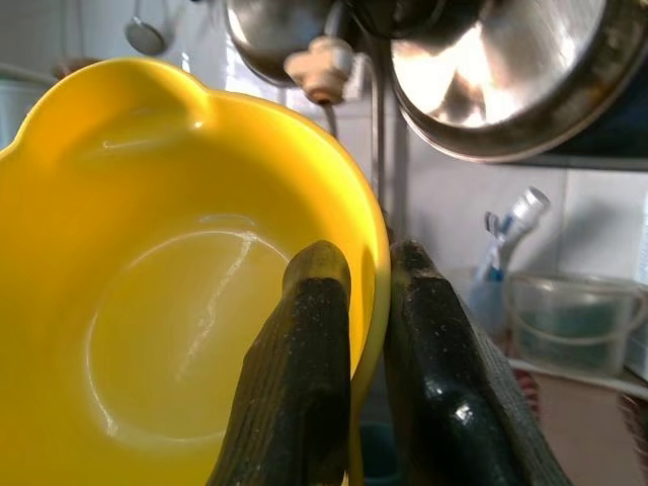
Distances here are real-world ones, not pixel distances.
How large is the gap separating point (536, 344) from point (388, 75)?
0.356 meters

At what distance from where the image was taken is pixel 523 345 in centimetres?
42.4

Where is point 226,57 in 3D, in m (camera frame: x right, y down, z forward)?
(-0.158, -0.288, 0.654)

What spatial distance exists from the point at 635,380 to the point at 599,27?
33.3 centimetres

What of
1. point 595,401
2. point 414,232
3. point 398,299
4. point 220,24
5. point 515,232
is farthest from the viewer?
point 220,24

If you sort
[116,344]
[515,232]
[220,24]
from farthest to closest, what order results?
[220,24] > [515,232] > [116,344]

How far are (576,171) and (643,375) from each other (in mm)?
223

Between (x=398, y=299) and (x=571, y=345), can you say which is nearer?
(x=398, y=299)

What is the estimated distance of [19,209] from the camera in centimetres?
12.8

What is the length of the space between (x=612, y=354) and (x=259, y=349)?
44.0 centimetres

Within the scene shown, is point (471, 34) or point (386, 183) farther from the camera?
point (386, 183)

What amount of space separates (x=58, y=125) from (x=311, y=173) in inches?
3.10

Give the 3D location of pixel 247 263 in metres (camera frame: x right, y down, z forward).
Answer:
(-0.027, 0.010, 0.145)

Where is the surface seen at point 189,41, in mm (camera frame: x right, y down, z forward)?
(-224, -325, 676)

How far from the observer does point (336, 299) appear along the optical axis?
69 mm

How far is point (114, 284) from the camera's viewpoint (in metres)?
0.152

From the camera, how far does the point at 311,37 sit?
452 millimetres

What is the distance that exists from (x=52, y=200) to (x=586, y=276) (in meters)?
0.526

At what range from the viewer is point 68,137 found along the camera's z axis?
12.6 centimetres

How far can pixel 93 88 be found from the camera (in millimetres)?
120

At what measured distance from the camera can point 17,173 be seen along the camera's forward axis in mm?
122

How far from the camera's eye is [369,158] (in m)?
0.566

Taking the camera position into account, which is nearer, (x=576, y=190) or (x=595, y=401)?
(x=595, y=401)
